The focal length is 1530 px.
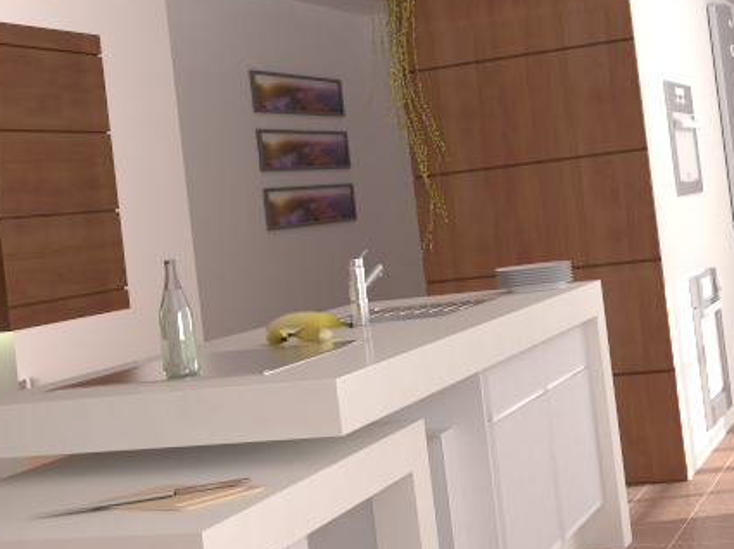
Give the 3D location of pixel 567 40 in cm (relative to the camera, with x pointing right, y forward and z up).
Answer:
(73, 555, 86)

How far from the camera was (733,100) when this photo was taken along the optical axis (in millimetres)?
7416

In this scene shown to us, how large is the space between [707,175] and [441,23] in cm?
168

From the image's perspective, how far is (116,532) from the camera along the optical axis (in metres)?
2.34

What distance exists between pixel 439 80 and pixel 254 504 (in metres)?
3.50

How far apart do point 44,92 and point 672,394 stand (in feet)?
9.07

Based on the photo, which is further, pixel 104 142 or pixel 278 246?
pixel 278 246

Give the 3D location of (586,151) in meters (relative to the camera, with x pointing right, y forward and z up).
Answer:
(0.80, 5.55, 0.45)

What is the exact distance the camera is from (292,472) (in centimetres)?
271

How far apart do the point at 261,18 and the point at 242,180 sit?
1.11 meters

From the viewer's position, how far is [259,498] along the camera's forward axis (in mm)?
2490

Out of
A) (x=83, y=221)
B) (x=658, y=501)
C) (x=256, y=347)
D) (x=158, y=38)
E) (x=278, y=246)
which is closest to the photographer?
(x=256, y=347)

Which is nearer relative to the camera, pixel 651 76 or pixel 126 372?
pixel 126 372

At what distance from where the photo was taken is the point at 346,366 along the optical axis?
289cm

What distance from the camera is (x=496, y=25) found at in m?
5.64

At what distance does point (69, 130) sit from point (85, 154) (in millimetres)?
145

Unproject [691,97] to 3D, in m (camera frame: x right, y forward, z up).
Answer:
(1.39, 6.50, 0.76)

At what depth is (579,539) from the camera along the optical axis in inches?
184

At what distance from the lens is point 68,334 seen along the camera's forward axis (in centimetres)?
839

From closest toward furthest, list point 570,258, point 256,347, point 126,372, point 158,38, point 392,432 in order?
point 392,432, point 126,372, point 256,347, point 570,258, point 158,38

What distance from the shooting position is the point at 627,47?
17.9ft

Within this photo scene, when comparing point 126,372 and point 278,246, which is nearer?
point 126,372

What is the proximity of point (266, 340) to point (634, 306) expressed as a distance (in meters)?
2.12
